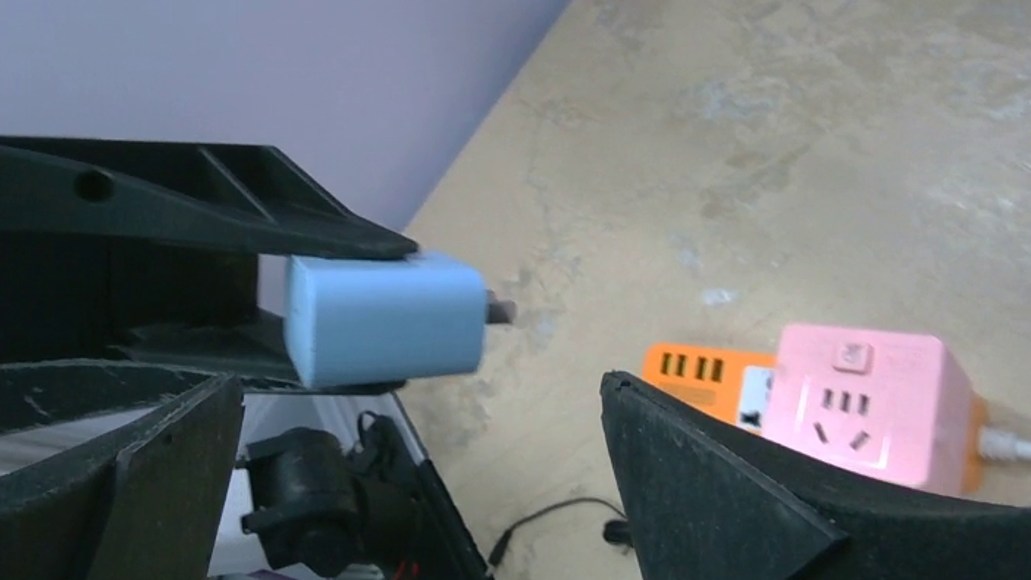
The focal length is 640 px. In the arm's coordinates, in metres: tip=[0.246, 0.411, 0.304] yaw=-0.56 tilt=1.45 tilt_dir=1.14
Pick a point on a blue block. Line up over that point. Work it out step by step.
Blue block: pixel (385, 320)
Where the gripper would land: (831, 541)
Gap right in the image ~ 0.001 m
Gap up in the image ~ 0.011 m
Image right, in the arm's axes = (cos(yaw), sin(yaw)) = (cos(-0.56), sin(-0.56)) = (0.847, -0.531)
Image up, in the arm's axes = (-sin(yaw), cos(yaw)) = (0.531, 0.847)
Move = gap right * image right + gap up * image up = 0.001 * (0.847, -0.531) + 0.011 * (0.531, 0.847) = (0.007, 0.009) m
New position = tip + move = (0.246, 0.411) + (0.007, 0.009) = (0.253, 0.420) m
Distance to move = sqrt(0.007**2 + 0.009**2) = 0.011 m
Lined up already (within 0.02 m)? 0.011 < 0.02, so yes
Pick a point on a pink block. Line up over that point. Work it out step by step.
Pink block: pixel (870, 398)
Where the gripper would land: (831, 541)
Gap right in the image ~ 0.055 m
Gap up in the image ~ 0.035 m
Image right, in the arm's axes = (cos(yaw), sin(yaw)) = (cos(-0.56), sin(-0.56)) = (0.847, -0.531)
Image up, in the arm's axes = (-sin(yaw), cos(yaw)) = (0.531, 0.847)
Move = gap right * image right + gap up * image up = 0.055 * (0.847, -0.531) + 0.035 * (0.531, 0.847) = (0.065, 0.000) m
New position = tip + move = (0.246, 0.411) + (0.065, 0.000) = (0.311, 0.411) m
Distance to move = sqrt(0.065**2 + 0.000**2) = 0.065 m
Lined up already (within 0.02 m)? 0.065 >= 0.02, so no
